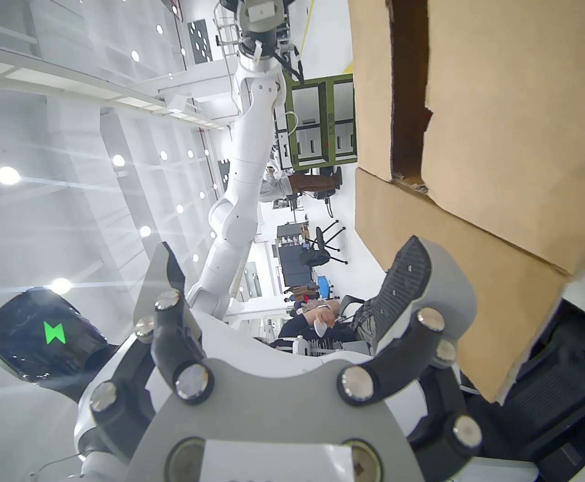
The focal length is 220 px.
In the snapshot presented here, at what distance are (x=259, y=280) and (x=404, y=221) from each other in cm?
603.4

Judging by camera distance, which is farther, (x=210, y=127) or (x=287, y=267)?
(x=210, y=127)

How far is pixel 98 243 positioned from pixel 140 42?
4155mm

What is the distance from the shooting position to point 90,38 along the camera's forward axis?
10.263 ft

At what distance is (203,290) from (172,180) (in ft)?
17.919

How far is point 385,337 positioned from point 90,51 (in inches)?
210.96

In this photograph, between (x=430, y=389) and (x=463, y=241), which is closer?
(x=430, y=389)

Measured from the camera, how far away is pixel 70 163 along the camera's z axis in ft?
10.341

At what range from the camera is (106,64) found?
3457 mm

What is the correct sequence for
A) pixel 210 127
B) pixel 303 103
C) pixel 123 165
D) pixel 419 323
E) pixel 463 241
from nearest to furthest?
pixel 419 323
pixel 463 241
pixel 303 103
pixel 123 165
pixel 210 127

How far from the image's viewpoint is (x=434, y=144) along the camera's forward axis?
0.517 feet

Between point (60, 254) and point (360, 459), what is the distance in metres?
4.334

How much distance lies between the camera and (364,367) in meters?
0.059

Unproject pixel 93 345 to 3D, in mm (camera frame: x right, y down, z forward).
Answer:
(-400, 232, 435)

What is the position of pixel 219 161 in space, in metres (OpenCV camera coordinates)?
(-2.018, -2.261, 6.704)

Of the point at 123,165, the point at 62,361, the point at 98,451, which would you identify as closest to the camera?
the point at 98,451

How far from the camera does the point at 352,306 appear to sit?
1.287m

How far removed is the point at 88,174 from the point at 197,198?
268.6cm

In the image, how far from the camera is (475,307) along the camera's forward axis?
2.81 inches

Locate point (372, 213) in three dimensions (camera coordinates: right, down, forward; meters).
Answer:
(0.130, -0.031, 0.318)

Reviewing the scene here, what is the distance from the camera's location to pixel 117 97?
3.787 m

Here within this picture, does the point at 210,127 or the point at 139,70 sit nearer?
the point at 139,70

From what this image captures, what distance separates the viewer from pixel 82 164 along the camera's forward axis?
10.949 ft
